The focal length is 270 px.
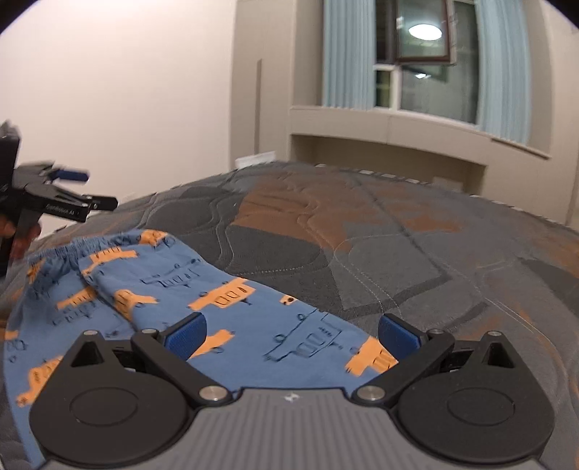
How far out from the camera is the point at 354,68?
1764 millimetres

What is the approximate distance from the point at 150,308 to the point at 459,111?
2554mm

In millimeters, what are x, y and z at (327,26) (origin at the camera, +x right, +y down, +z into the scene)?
(278, -1875, 1673)

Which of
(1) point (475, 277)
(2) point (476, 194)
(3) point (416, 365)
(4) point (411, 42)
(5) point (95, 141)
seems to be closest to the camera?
(3) point (416, 365)

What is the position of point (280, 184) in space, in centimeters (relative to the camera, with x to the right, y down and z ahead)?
(-4.5, -21.0, 85.2)

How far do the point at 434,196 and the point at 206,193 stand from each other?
0.788 m

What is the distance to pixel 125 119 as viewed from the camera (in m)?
1.220

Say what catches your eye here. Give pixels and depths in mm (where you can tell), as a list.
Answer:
- grey quilted bed [398,253]: 439 mm
- window bench [416,127]

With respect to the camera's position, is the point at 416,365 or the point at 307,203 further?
the point at 307,203

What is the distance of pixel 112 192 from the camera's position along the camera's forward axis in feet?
4.262

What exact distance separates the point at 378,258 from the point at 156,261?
1.118ft

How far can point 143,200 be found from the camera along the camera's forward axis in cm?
67.5

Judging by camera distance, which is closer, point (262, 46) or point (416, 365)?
point (416, 365)

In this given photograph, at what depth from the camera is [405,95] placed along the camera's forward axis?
6.309 feet

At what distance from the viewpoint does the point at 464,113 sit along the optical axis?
1772mm

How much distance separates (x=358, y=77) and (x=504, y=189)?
1.379 meters

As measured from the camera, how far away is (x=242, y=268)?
37.7 centimetres

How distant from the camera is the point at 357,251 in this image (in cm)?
44.4
